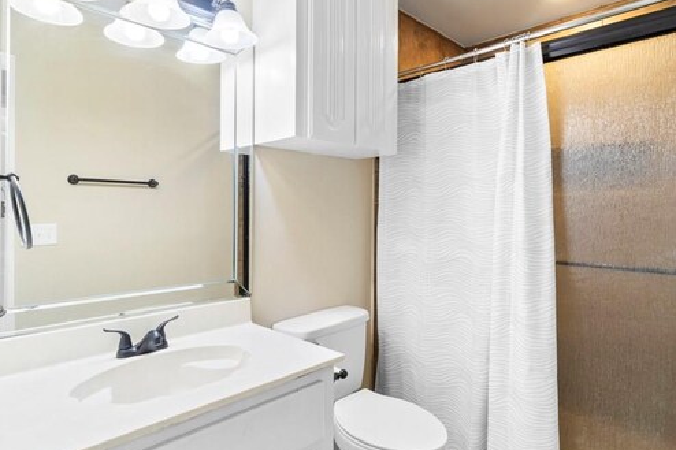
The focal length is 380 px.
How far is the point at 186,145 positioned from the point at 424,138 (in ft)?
3.50

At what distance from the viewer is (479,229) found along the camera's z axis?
5.38ft

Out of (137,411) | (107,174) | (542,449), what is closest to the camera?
(137,411)

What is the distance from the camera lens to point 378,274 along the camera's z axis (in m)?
2.00

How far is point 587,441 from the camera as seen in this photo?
5.14 ft

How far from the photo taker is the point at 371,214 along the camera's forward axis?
204cm

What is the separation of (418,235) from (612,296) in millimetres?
824

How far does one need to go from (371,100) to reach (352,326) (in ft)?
3.22

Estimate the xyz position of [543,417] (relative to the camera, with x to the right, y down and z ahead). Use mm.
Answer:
(779, 726, 1431)

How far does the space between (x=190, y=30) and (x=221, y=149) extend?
1.40 feet

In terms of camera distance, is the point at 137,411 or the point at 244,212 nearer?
the point at 137,411

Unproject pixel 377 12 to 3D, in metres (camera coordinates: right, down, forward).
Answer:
(0.17, -0.91, 1.59)

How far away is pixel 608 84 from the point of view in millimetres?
1432

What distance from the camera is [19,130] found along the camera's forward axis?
1.07 m

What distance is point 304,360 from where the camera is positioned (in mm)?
1103

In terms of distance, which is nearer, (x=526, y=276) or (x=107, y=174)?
(x=107, y=174)

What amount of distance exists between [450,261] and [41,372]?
4.91 feet

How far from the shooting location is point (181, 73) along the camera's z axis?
1.36m

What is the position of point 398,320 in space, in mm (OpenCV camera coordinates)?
(313, 485, 1942)

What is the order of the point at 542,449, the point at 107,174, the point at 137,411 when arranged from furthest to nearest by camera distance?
the point at 542,449, the point at 107,174, the point at 137,411

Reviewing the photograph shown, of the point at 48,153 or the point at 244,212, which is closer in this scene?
the point at 48,153

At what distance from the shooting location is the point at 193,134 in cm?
140

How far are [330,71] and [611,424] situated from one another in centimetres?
178
